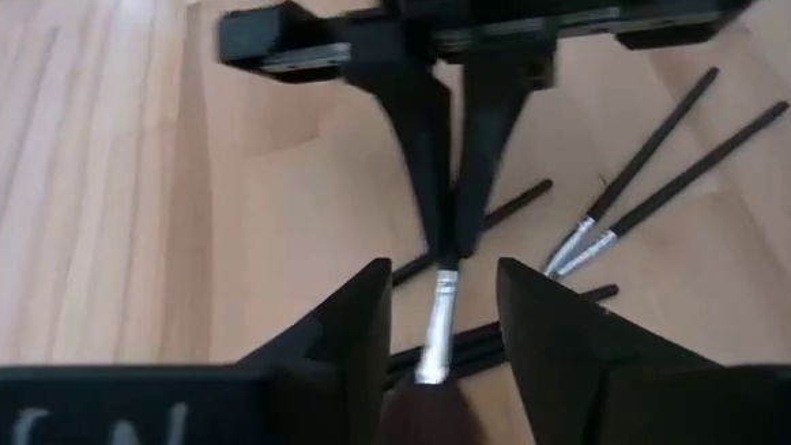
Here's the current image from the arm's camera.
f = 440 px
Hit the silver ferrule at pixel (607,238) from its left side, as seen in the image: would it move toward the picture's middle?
no
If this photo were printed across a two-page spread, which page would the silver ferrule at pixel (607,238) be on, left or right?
right
